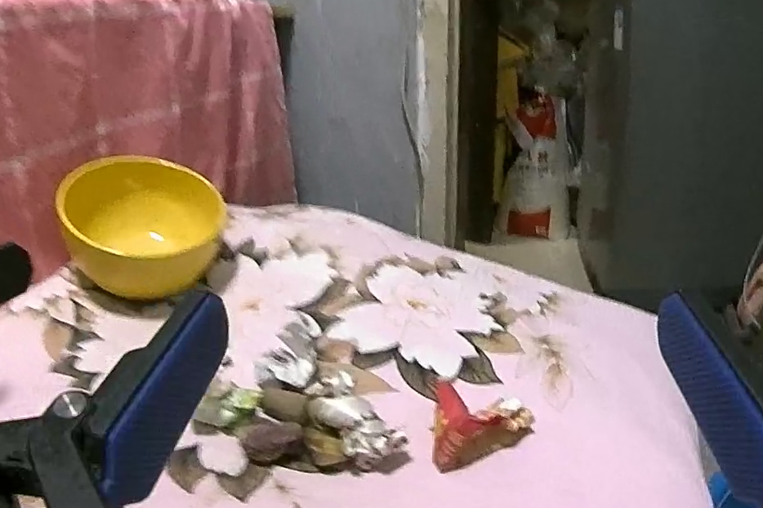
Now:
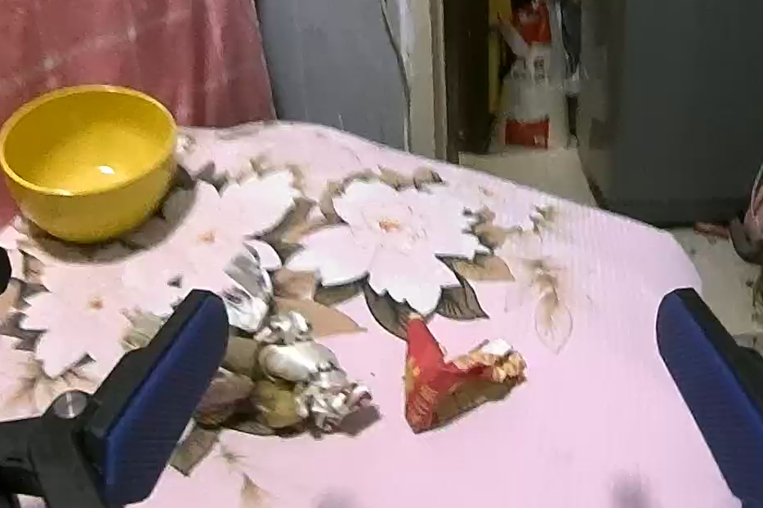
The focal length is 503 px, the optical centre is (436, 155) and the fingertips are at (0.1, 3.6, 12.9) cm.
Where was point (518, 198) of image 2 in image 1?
[527, 285]
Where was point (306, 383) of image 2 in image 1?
[351, 429]
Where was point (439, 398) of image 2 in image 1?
[464, 442]
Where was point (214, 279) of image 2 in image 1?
[261, 341]
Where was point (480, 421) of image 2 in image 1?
[496, 463]
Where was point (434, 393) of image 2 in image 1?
[460, 437]
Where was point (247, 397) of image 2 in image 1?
[298, 439]
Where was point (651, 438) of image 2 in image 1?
[641, 482]
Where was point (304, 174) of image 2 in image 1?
[339, 256]
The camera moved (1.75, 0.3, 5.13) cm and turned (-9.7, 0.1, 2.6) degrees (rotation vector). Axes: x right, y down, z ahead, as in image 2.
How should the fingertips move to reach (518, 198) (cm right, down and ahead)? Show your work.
Match in image 1: (527, 285)
Lens distortion: small
With the camera's turn undone = (527, 285) rotated by (9.7, -0.1, -2.6) degrees = (527, 193)
Disparity in x = 527 - 518 = 9 px, too small to triangulate
Depth ≈ 34.5 cm
Right of the camera = (x - centre x) × depth / focal length = (518 - 436) × 34.5 / 503 = 5.6 cm
Down from the camera = (y - centre y) × depth / focal length = (198 - 155) × 34.5 / 503 = 2.9 cm
From the fingertips = (right, down, depth) - fingertips = (5.6, 2.9, 34.5) - (0.1, 3.6, 12.9) = (5.5, -0.7, 21.6) cm
Between the fingers? no
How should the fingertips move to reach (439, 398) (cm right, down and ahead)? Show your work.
Match in image 1: (464, 442)
Lens distortion: too large to triangulate
Depth ≈ 18.3 cm
Right of the camera ≈ 0.1 cm
Down from the camera ≈ 9.6 cm
From the fingertips = (right, down, depth) - fingertips = (0.1, 9.6, 18.3) - (0.1, 3.6, 12.9) = (0.0, 6.0, 5.4) cm
Between the fingers? no
